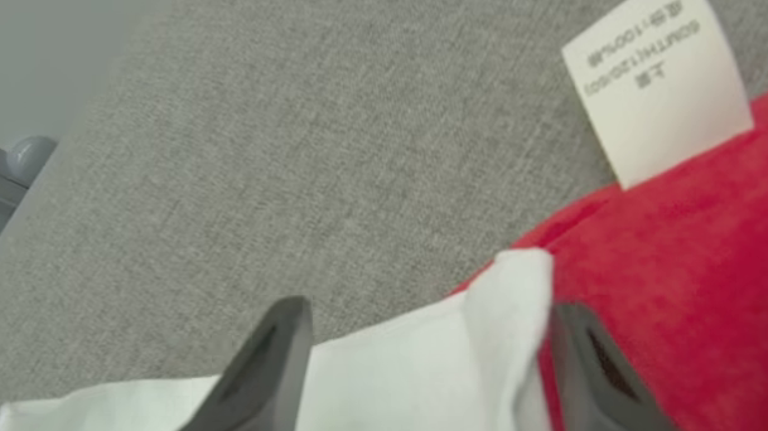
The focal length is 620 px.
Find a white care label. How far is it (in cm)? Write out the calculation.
Location: (651, 63)
Opposite edges: (620, 4), (695, 154)
Span in pixels = √((695 − 620)² + (154 − 4)²) = 168 px
True span ≈ 3.1 cm
Distance from the camera = focal length × true span / span in pixels = 620 × 3.1 / 168 = 11.4 cm
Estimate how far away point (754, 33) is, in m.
0.123
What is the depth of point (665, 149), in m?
0.113
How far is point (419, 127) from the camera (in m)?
0.148
